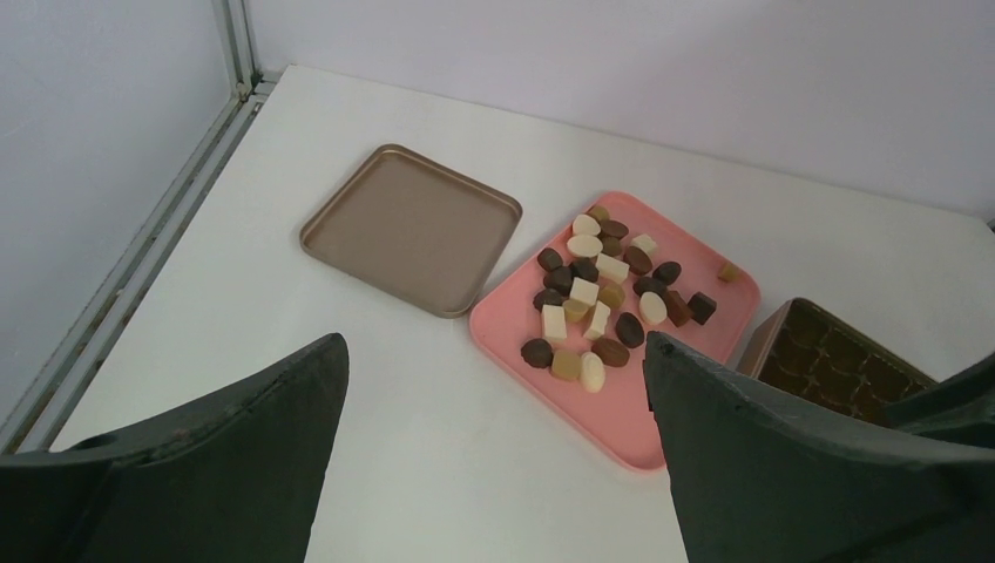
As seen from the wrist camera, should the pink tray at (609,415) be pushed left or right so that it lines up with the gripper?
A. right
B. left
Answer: B
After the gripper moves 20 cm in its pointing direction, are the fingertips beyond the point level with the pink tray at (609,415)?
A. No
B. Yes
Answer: B
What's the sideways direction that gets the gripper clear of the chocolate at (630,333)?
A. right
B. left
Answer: B
